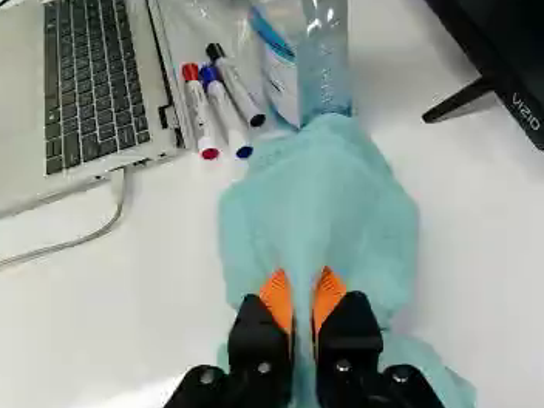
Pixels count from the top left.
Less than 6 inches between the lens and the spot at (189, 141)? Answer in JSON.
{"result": false}
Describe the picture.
A gripper with orange-tipped fingers holds a teal cloth over a white table, with a laptop, markers, a clear plastic bottle and a black VIZIO screen around it.
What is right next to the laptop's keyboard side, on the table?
Three markers
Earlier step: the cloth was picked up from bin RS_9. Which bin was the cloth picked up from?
RS_9
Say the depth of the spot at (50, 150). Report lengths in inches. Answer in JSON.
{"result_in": 14.7}
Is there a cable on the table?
Yes, there is.
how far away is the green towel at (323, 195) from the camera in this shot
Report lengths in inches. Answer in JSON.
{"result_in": 7.0}
